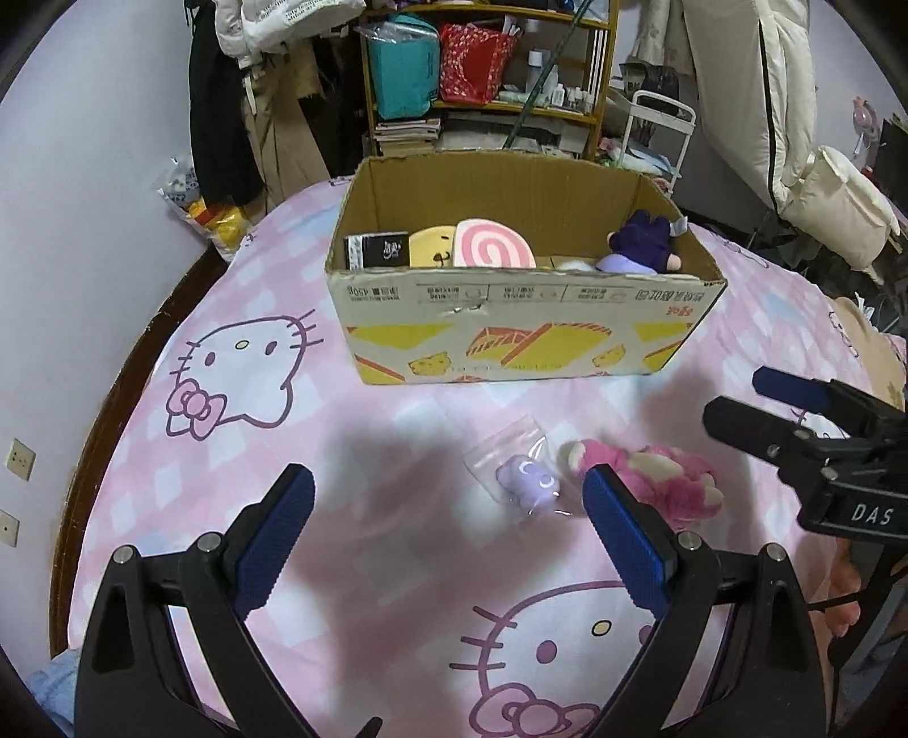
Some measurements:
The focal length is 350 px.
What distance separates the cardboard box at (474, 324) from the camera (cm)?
The camera is 19.4 centimetres from the cardboard box at (474, 324).
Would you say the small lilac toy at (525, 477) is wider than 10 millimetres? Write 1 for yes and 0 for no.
1
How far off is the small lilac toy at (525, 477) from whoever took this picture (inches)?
Looks like 8.2 inches.
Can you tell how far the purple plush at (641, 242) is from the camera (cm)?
It's roughly 22.2 centimetres from the lens.
